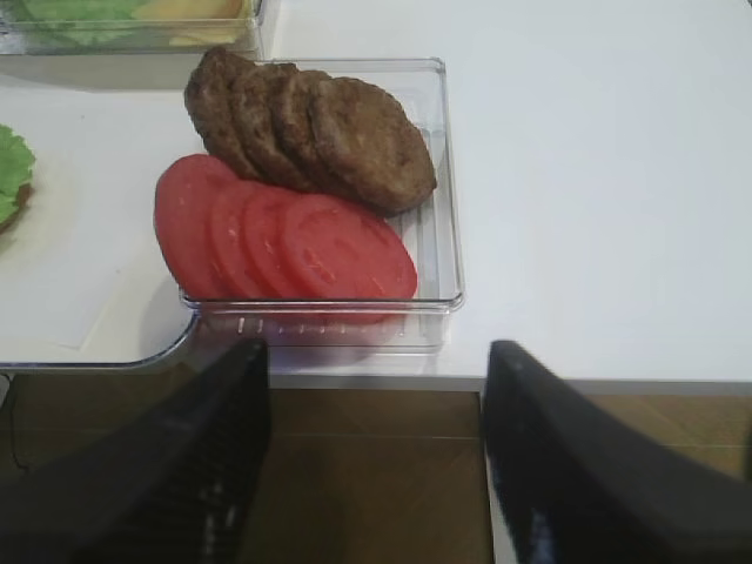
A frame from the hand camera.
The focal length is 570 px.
### Sideways distance, fingertips to the slice at (189, 185)? Roughly is fine. Tell me briefly.
Approximately 89 millimeters left.

### Teleop check — nudging the hand 390 millimeters forward, would it still be short of the slice at (189, 185)? True or false?
false

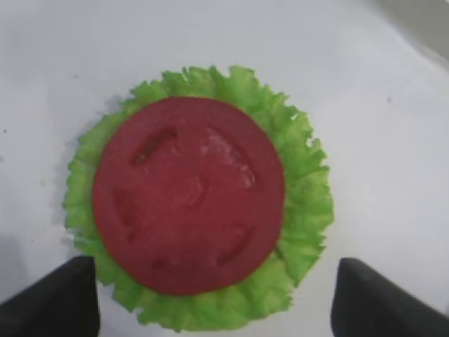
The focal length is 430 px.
### Sideways distance, fingertips to the frilly green lettuce leaf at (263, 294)? Roughly is fine. Tell me briefly.
Approximately 20 millimeters right.

### Teleop check — nudging the hand 20 millimeters forward, would it still be short of the frilly green lettuce leaf? True or false?
true

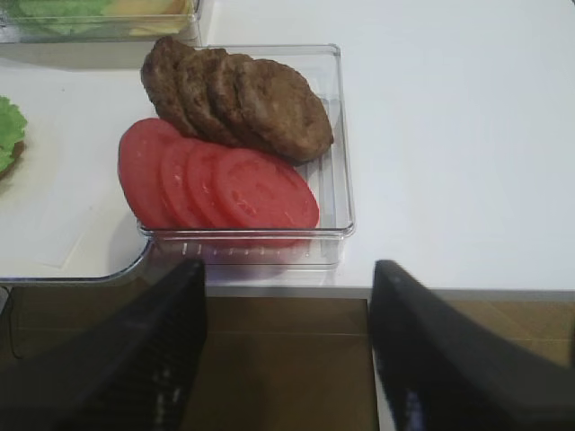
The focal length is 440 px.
### Sideways distance, fingertips to the slice at (145, 141)? Roughly is fine. Tell me briefly.
Approximately 89 millimeters left.

### Teleop check — nudging the hand 80 millimeters forward, would it still be short of the slice at (145, 141)? True or false?
true

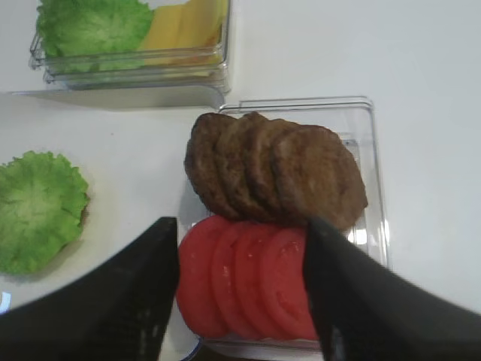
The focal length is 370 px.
### Sideways distance, fingertips to the slice at (198, 306)? Roughly is fine. Tell me briefly.
Approximately 28 millimeters left.

### Teleop check — nudging the hand 40 millimeters forward, would it still be short of the slice at (198, 306)? True or false?
true

